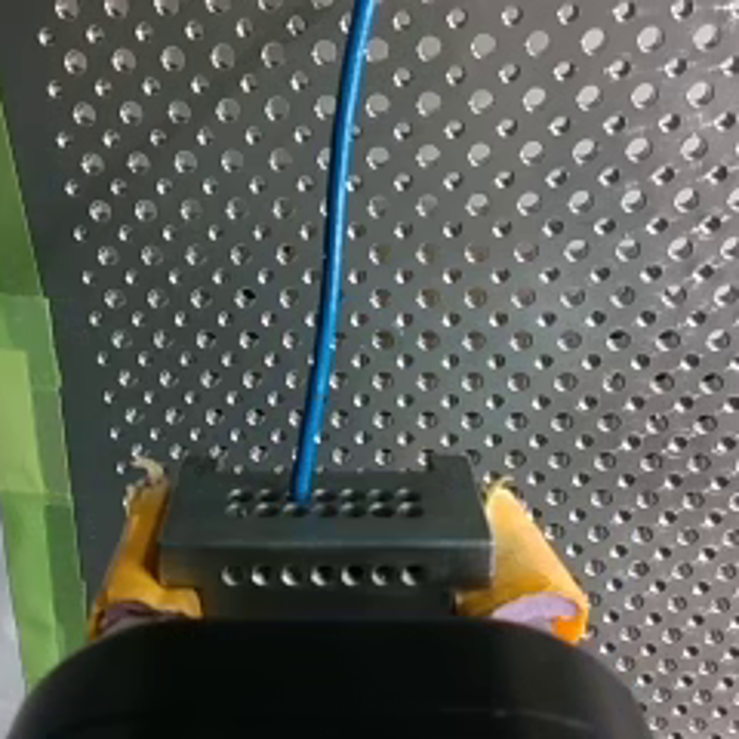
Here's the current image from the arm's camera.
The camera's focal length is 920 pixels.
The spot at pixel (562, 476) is 0 inches above the table.
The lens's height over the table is 15 inches.
